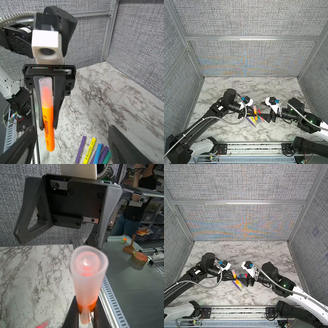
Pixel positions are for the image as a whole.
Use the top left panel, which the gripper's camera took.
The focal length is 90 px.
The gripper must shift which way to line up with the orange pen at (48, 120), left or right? It's left for the orange pen at (48, 120).
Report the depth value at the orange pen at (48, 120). I'd estimate 128mm.
